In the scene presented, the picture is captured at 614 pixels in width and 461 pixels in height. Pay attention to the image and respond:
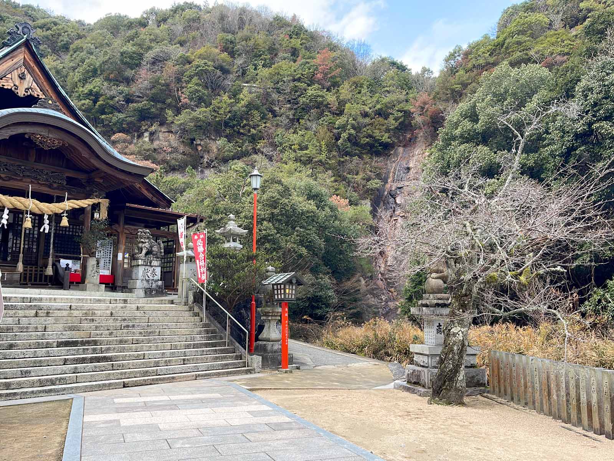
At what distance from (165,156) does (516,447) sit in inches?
1525

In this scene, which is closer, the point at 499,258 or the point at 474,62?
the point at 499,258

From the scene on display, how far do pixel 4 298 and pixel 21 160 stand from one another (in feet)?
21.1

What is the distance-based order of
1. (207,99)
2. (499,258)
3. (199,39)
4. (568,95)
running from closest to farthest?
(499,258) → (568,95) → (207,99) → (199,39)

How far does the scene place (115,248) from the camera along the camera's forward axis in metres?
18.7

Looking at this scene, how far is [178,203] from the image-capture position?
27984mm

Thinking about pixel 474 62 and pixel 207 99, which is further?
pixel 207 99

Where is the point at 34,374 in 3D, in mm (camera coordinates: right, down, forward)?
(-5381, 2844, 8523)

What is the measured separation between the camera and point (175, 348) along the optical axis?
36.5ft

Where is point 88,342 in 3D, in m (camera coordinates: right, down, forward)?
(-5.10, 2.62, 10.09)

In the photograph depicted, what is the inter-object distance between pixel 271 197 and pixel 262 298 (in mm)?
10386

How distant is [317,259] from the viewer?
81.9 feet

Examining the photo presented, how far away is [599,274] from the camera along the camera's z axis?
1620 cm

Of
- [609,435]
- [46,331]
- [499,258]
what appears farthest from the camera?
[46,331]

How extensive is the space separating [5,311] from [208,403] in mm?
6115

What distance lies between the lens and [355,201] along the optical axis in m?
35.8

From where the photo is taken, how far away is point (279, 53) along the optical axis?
1933 inches

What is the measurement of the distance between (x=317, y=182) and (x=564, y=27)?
22808 millimetres

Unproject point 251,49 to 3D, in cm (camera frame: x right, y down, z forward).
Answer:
(-625, -2034, 4866)

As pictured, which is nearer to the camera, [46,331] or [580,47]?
[46,331]

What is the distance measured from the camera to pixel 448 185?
9.28 m

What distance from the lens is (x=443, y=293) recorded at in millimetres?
9547

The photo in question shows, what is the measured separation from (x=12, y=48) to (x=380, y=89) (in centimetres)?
3462
